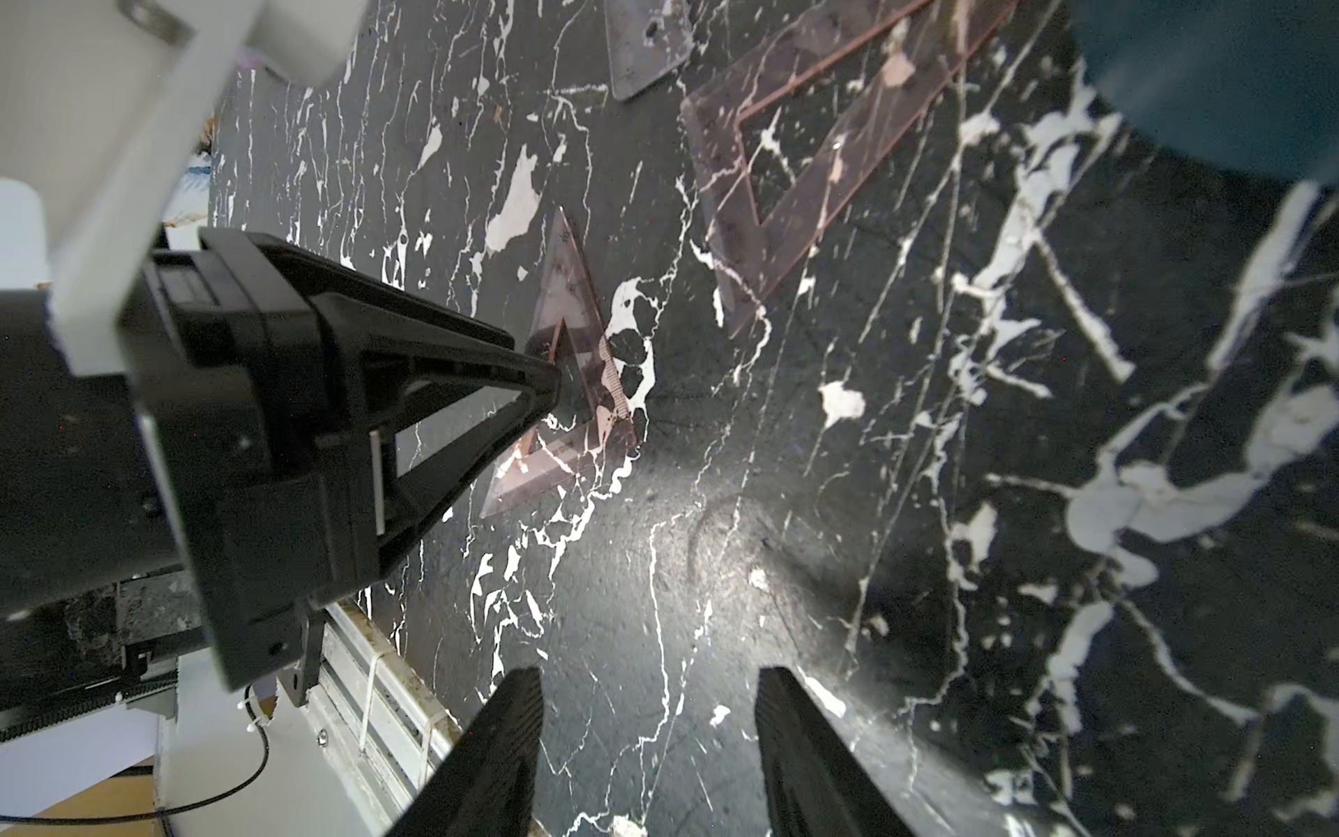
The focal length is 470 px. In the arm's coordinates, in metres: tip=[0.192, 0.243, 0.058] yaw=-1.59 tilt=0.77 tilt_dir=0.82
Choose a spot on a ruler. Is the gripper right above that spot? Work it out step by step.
Ruler: pixel (648, 30)
Where the gripper would land: (750, 617)
Gap right in the image ~ -0.033 m
Gap up in the image ~ 0.170 m
Image right, in the arm's axes = (cos(yaw), sin(yaw)) = (cos(-1.59), sin(-1.59)) = (-0.019, -1.000)
Image up, in the arm's axes = (-sin(yaw), cos(yaw)) = (1.000, -0.019)
Move = gap right * image right + gap up * image up = -0.033 * (-0.019, -1.000) + 0.170 * (1.000, -0.019) = (0.171, 0.030) m
New position = tip + move = (0.192, 0.243) + (0.171, 0.030) = (0.363, 0.273) m
Length of the move = sqrt(0.171**2 + 0.030**2) = 0.174 m
Lined up (within 0.02 m)? 0.174 >= 0.02, so no
